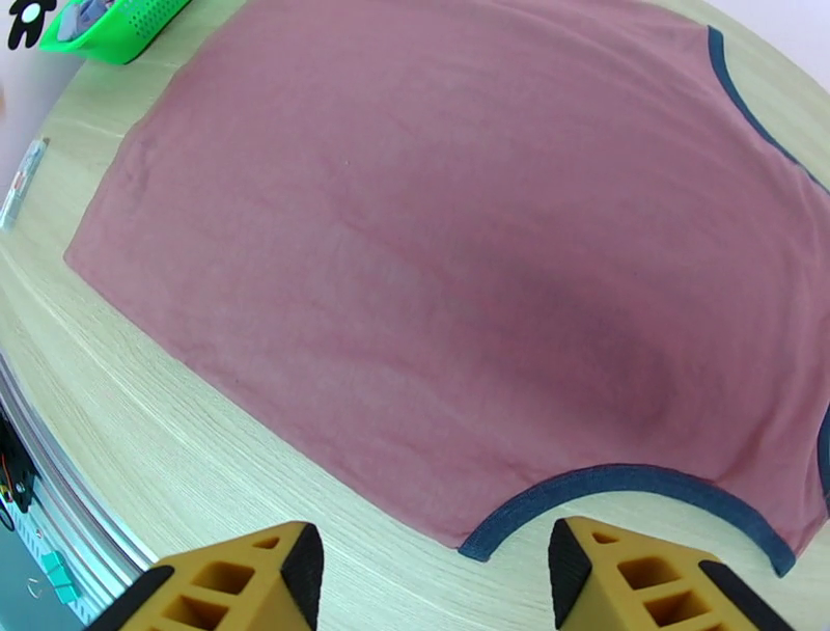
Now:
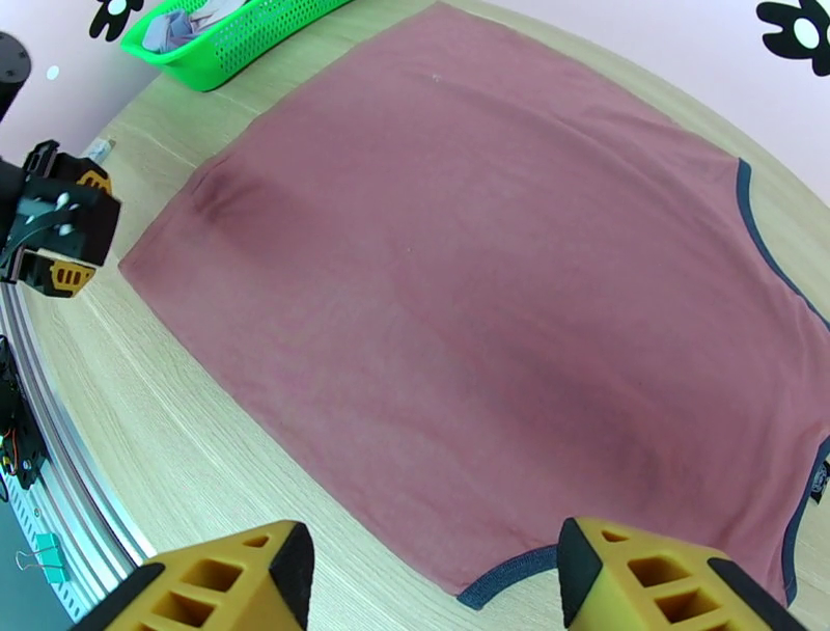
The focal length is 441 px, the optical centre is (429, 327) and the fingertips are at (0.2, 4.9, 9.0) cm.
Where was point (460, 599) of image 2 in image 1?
[462, 552]
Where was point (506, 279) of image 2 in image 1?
[461, 173]
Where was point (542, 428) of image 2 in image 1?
[526, 338]
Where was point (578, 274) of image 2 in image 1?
[543, 157]
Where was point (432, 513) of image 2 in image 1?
[414, 456]
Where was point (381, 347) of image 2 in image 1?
[329, 274]
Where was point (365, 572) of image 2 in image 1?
[354, 533]
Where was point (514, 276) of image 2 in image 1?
[469, 169]
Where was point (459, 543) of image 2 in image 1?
[450, 486]
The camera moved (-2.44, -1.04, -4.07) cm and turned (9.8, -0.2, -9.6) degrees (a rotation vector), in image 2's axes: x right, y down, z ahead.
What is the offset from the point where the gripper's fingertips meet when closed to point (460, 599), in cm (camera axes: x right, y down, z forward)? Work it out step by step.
In image 1: (462, 552)
Lens distortion: too large to triangulate
Estimated depth ≈ 24.1 cm
Right of the camera ≈ 2.0 cm
Down from the camera ≈ 17.6 cm
Offset = (right, down, depth) - fingertips = (2.0, 17.6, 24.1) - (0.2, 4.9, 9.0) = (1.8, 12.7, 15.1) cm
Between the fingers? no
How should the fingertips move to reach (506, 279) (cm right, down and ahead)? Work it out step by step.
In image 1: (461, 173)
Lens distortion: small
Without the rotation = (461, 173) rotated by (-9.8, 0.2, 9.6) degrees = (479, 260)
Shift in x = 479 - 506 = -27 px
Pixels from centre = 479 - 429 = 50 px
Depth = (focal length * move right - pixels from centre * move ahead) / shift = (441 * (-2.44) - 50 * (-4.07)) / (-27) = (-1076.04 - (-203.5)) / (-27) = -872.54 / (-27) = 32.3 cm
Right of the camera ≈ 5.8 cm
Down from the camera ≈ -3.6 cm
Offset = (right, down, depth) - fingertips = (5.8, -3.6, 32.3) - (0.2, 4.9, 9.0) = (5.6, -8.5, 23.3) cm
Between the fingers? no
